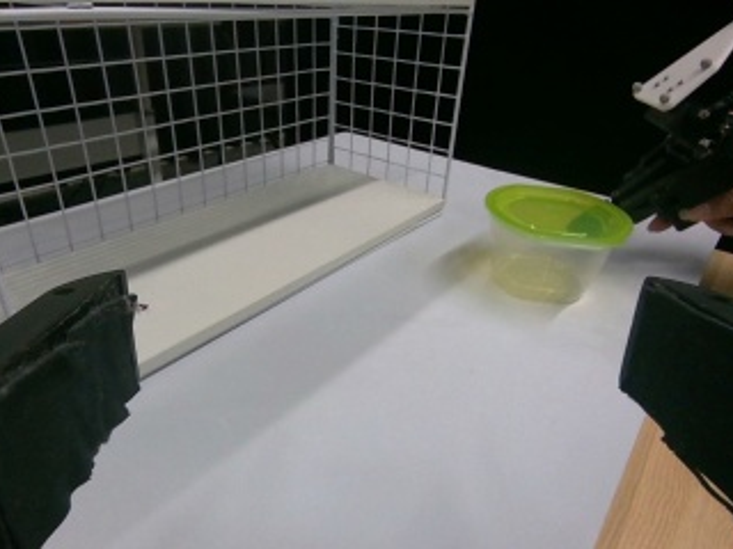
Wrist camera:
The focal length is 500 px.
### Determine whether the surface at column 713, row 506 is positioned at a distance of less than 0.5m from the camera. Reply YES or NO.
YES

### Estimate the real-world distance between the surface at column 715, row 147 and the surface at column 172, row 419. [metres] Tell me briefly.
0.401m or so.

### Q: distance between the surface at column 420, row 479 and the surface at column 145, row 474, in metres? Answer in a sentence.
It comes to 0.129m.

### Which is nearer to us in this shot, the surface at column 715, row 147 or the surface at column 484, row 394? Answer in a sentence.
That's the surface at column 484, row 394.

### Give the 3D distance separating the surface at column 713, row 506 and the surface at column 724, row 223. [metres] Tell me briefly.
Around 0.258m, point to point.

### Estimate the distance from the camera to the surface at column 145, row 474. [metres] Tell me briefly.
0.223m or so.

